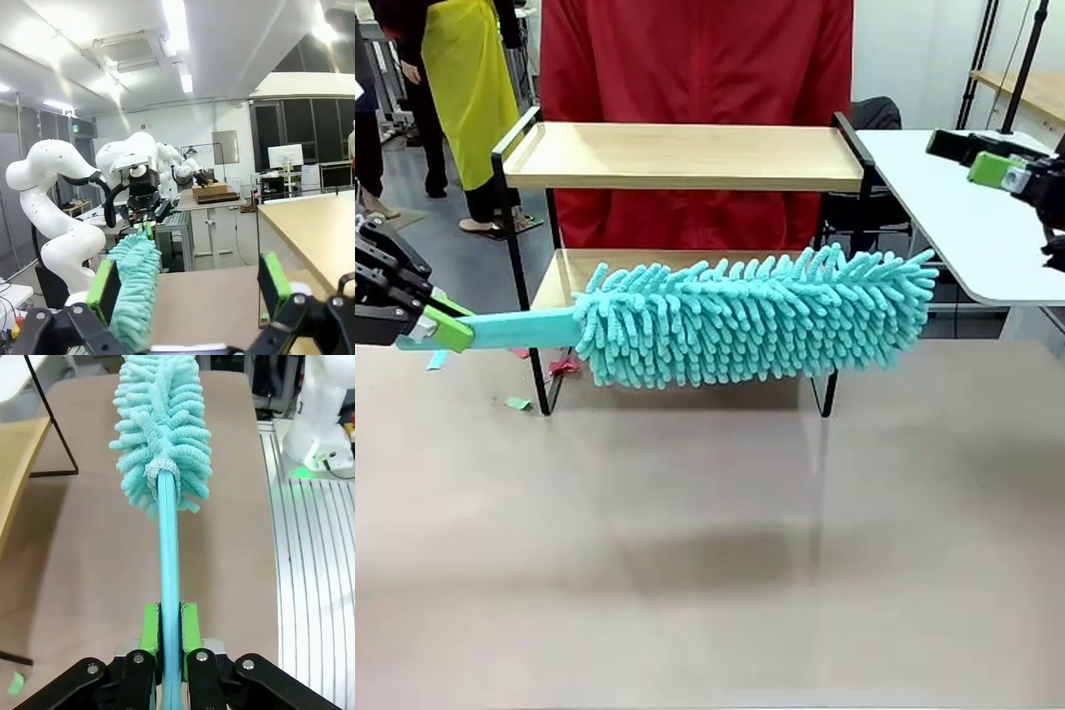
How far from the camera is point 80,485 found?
0.591 m

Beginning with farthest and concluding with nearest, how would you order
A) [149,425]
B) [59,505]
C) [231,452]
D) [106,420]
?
1. [106,420]
2. [231,452]
3. [59,505]
4. [149,425]

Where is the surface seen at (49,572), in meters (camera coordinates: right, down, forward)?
(-0.230, 0.073, 0.499)

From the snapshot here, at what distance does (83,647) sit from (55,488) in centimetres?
34.2

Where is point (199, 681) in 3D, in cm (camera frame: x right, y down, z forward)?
(0.8, 5.1, 9.2)

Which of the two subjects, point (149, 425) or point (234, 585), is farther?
point (234, 585)

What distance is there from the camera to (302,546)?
651 mm

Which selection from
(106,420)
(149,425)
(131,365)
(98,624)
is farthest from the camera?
(106,420)

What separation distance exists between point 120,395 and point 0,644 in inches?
18.57

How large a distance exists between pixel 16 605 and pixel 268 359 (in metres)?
2.430

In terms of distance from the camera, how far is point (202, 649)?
0.365 ft

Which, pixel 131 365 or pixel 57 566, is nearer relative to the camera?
pixel 131 365

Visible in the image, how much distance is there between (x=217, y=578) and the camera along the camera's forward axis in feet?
1.575

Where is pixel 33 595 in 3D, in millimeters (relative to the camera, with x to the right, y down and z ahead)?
(-256, 113, 479)

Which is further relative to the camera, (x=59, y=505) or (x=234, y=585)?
(x=59, y=505)

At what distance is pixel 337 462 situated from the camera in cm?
72.6

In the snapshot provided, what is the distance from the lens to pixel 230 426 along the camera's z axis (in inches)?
25.79

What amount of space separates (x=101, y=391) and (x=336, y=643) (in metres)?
0.873

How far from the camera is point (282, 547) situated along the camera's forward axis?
25.61 inches

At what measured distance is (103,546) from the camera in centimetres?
52.0

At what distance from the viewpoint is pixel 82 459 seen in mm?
628

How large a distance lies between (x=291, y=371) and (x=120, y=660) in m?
1.986

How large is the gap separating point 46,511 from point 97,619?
0.254 m
